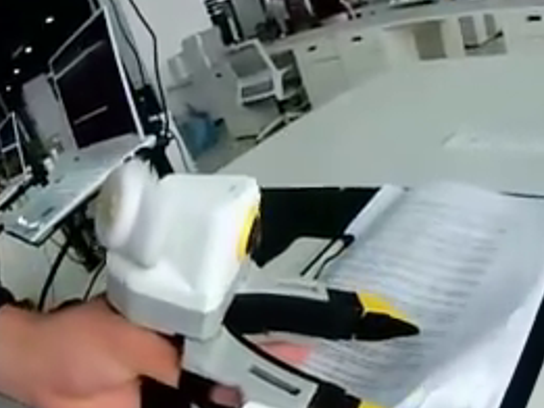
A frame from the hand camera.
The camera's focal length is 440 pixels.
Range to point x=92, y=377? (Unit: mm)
201 millimetres

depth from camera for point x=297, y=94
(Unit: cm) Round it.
359 centimetres

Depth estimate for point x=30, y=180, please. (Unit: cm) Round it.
141 centimetres

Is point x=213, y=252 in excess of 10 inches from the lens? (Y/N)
N

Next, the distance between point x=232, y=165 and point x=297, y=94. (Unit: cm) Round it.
287 centimetres

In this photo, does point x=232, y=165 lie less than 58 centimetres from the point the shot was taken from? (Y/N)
N

